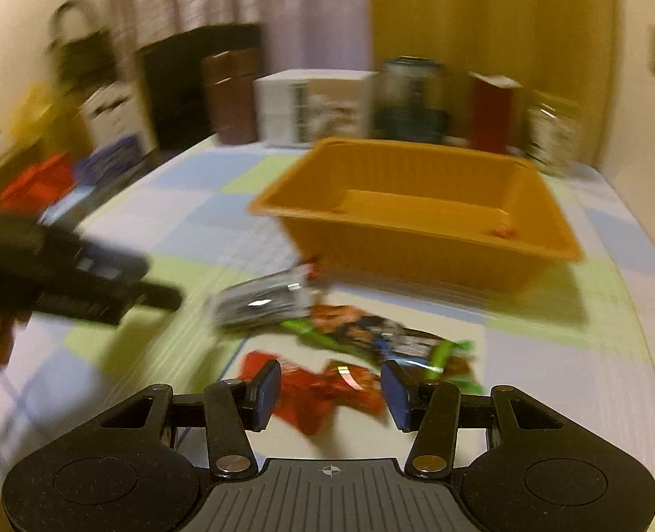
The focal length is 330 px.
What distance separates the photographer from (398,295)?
269 millimetres

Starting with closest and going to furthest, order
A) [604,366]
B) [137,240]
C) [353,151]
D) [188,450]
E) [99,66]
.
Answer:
[188,450], [604,366], [137,240], [353,151], [99,66]

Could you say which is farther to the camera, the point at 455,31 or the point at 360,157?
the point at 455,31

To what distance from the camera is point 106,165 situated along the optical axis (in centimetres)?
77.5

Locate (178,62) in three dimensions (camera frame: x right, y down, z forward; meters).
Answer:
(-0.423, -0.588, 0.762)

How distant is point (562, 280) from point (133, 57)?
2369 mm

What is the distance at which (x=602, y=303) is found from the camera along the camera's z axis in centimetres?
24.0

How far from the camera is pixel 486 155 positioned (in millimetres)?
358

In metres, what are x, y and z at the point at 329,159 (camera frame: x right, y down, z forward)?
(0.002, -0.134, 0.409)

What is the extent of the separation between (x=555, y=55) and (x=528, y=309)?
0.544 meters

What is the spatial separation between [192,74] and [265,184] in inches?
23.93

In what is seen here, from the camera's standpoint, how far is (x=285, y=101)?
52.6 cm

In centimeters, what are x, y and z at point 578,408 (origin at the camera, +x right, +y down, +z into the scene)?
(17.4, 9.5, 16.7)

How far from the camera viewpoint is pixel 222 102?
1.861ft

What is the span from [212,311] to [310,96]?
416 millimetres

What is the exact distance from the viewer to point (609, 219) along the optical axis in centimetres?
36.6

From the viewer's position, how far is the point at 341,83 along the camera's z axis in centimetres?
47.9

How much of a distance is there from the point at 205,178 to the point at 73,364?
1.171 ft

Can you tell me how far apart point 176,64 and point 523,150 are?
2.975 ft

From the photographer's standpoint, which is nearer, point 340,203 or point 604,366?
point 604,366

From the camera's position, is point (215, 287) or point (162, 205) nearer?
point (215, 287)

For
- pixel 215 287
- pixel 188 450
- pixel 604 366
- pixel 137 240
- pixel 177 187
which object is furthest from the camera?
pixel 177 187

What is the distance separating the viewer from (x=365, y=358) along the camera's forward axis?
0.706ft
